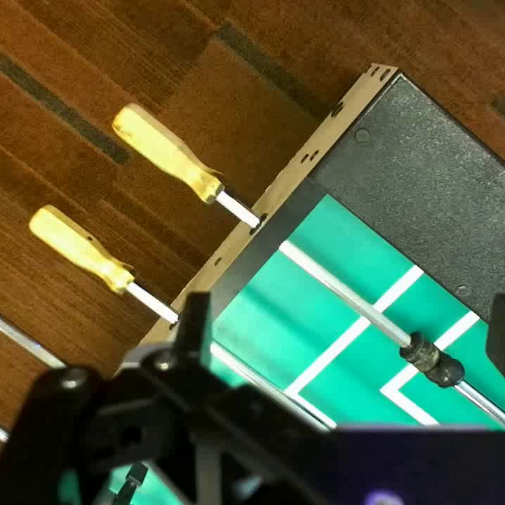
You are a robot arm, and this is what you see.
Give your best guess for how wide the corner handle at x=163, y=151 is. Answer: 3.6 cm
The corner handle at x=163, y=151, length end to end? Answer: 12.3 cm
